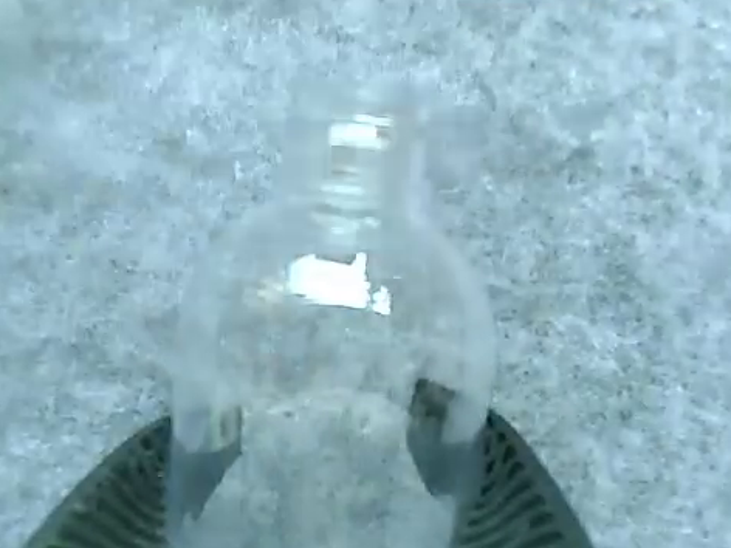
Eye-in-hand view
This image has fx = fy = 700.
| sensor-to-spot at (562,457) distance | 145 mm. |
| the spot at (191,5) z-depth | 150 mm. |
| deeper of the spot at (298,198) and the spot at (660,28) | The spot at (660,28). |
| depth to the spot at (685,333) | 153 mm. |
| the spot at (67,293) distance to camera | 136 mm. |
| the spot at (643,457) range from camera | 147 mm. |
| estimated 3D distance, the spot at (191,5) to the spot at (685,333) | 128 mm. |
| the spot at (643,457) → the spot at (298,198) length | 90 mm. |
